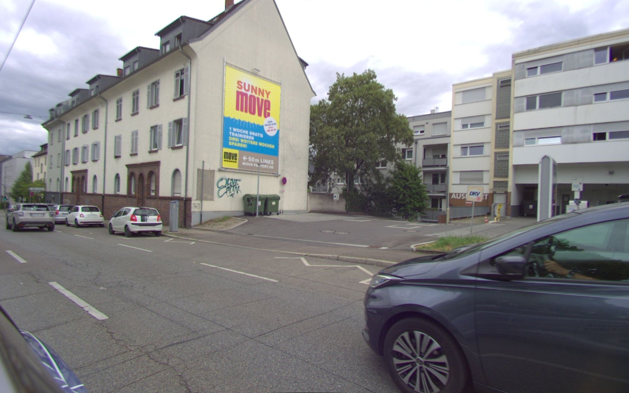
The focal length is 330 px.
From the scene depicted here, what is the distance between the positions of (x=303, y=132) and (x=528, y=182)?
1885 centimetres

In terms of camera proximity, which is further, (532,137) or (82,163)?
(82,163)

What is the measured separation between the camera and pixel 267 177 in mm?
23794

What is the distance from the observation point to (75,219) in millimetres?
21806

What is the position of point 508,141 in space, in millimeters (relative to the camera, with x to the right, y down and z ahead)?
(18162, -4736, 29778)

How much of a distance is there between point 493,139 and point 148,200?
30.1 metres

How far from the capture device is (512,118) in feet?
86.9

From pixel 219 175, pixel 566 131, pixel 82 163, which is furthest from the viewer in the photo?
pixel 82 163

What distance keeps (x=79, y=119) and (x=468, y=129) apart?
41.6 meters

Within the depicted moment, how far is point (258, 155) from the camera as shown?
2305 centimetres

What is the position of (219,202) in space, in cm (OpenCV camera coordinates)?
(-577, 42, 2086)

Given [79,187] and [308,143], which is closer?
[308,143]

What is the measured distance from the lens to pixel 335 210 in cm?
2992

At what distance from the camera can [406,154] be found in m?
37.4

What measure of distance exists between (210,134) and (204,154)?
132 centimetres

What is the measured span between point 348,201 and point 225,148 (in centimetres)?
1409

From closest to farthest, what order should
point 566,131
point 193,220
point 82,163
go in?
point 193,220 → point 566,131 → point 82,163

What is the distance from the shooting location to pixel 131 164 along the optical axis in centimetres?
2580

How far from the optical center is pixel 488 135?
104 feet

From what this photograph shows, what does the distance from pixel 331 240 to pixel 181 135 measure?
578 inches

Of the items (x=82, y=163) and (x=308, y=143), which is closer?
(x=308, y=143)

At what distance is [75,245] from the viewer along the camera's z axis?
12402 millimetres

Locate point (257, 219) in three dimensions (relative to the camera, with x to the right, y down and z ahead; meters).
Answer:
(-3.37, 1.53, 21.19)
